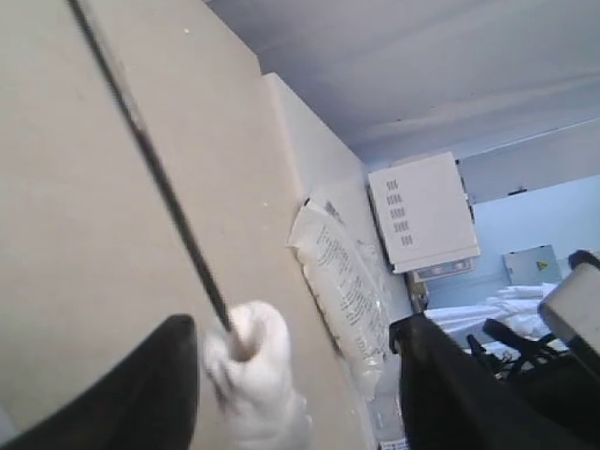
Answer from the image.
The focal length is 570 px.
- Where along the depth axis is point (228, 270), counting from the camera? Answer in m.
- Roughly 0.540 m.
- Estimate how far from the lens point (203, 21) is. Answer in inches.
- It's about 27.0 in away.
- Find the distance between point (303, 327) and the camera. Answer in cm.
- 70.7 cm, roughly.
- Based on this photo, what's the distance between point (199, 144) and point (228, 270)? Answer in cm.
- The distance is about 12.8 cm.
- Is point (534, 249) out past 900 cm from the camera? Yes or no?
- No
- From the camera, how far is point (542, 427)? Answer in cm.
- Maybe 7.9 cm.
